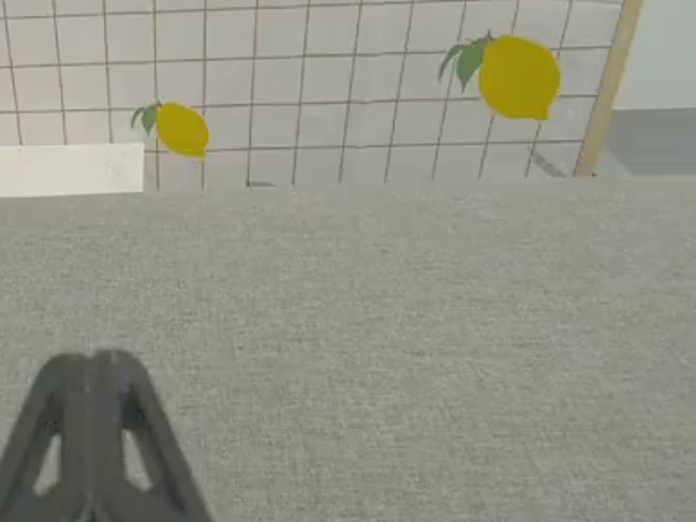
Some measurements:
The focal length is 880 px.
I want to know how far the spot at pixel (79, 307) is from the camera. Measure in inches. Round it. Answer in JSON.
Answer: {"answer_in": 14}
I wonder if the spot at pixel (400, 212) is further away from the camera than the spot at pixel (248, 363). Answer in JSON.
Answer: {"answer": true}
Report the depth value at the spot at pixel (296, 440). Measure in inches. Round it. Answer in JSON.
Answer: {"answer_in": 12}
